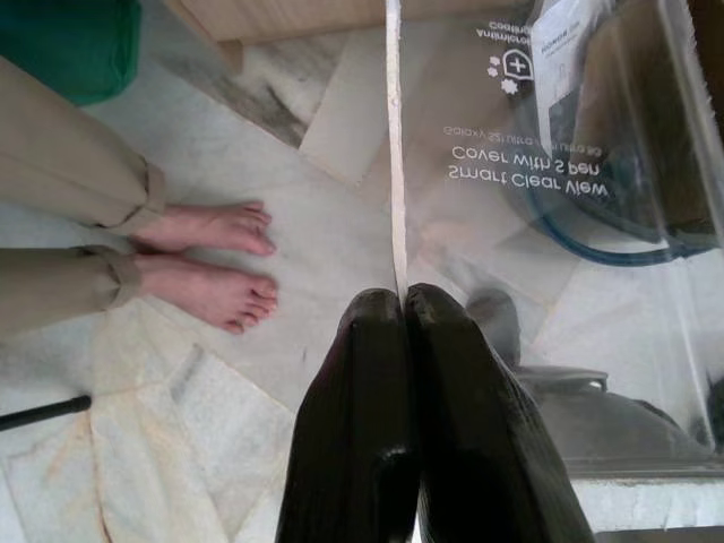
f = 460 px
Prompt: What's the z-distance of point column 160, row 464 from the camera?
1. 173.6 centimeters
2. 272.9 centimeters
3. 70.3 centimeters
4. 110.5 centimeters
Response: 3. 70.3 centimeters

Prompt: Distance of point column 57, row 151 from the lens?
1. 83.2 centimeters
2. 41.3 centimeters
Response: 2. 41.3 centimeters

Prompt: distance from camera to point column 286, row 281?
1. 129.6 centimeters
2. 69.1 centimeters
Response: 2. 69.1 centimeters

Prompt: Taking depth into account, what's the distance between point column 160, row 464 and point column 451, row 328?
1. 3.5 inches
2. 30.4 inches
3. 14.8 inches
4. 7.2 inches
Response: 2. 30.4 inches

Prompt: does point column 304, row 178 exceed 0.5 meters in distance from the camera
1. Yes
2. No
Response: 1. Yes

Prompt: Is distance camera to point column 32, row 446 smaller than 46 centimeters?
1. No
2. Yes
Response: 1. No

